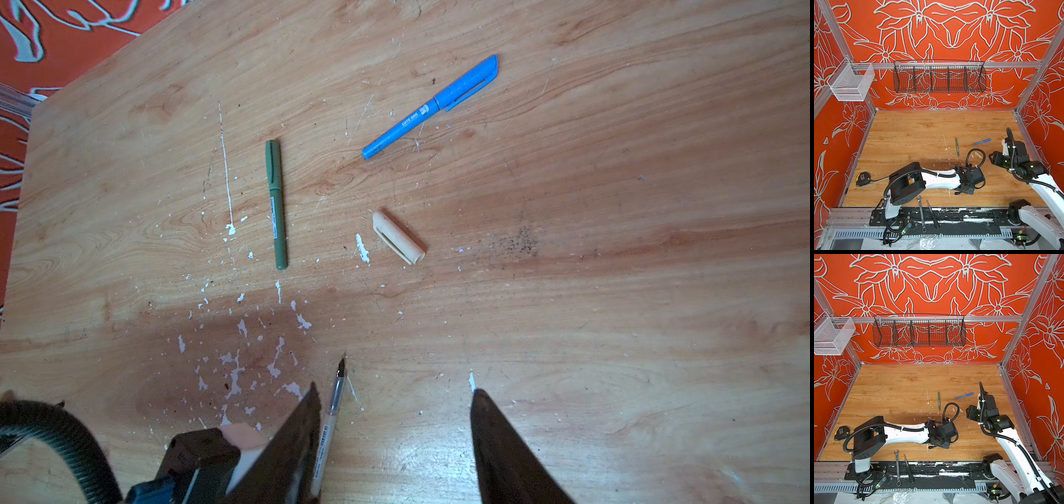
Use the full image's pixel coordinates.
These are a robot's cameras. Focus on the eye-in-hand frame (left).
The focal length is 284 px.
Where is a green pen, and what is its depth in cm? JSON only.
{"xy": [275, 205], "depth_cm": 30.0}
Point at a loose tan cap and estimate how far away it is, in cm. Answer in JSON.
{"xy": [398, 237], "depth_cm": 24.3}
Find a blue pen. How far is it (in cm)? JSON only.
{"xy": [432, 103], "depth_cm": 25.1}
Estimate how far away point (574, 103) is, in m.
0.218
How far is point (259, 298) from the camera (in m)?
0.302
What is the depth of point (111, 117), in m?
0.474
